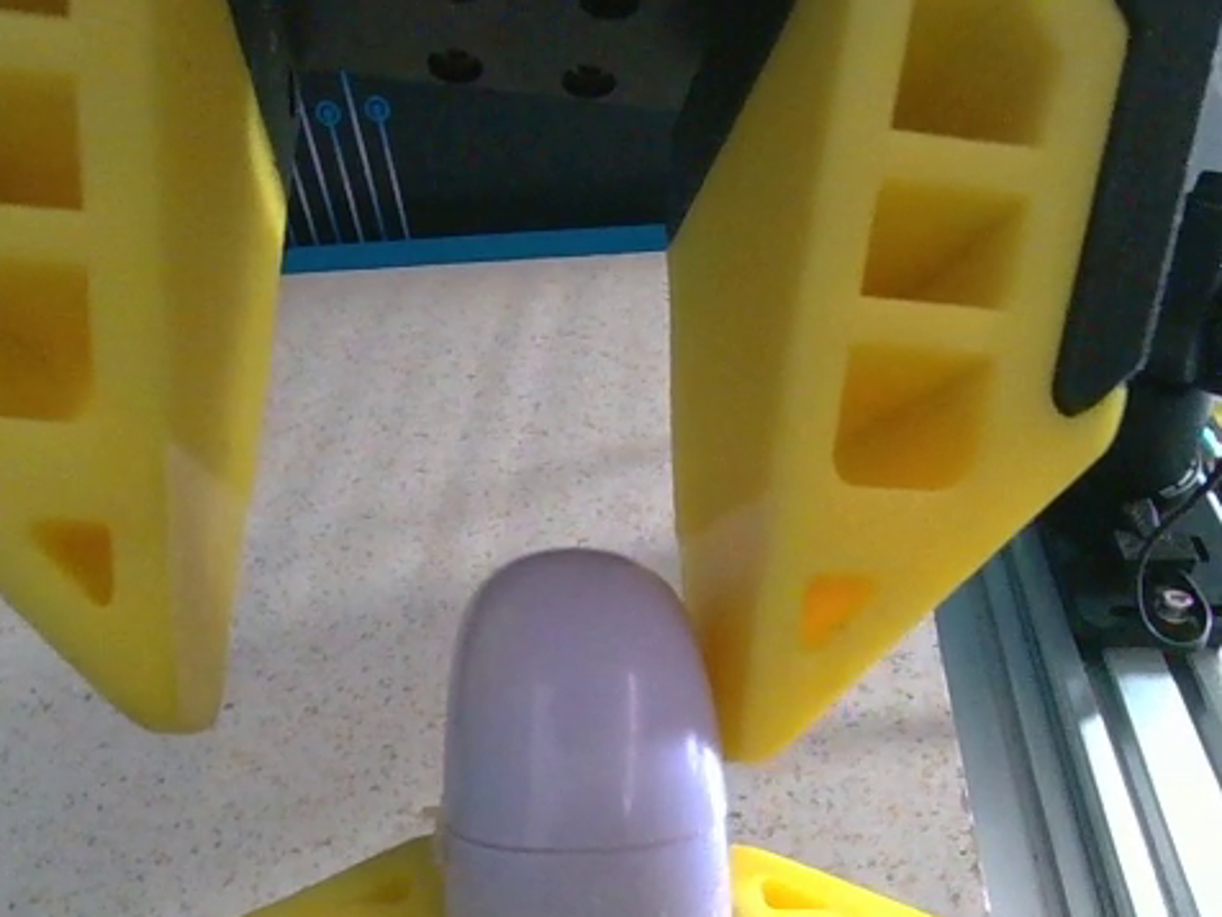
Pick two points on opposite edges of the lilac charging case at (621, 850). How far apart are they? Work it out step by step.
Physical span ≈ 1.9 cm
Endpoints: (441, 859), (728, 846)
Span in pixels = sqrt((728 - 441)^2 + (859 - 846)^2) = 287 px
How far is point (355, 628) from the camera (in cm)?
44.2
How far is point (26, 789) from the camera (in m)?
0.396
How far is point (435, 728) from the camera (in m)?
0.394
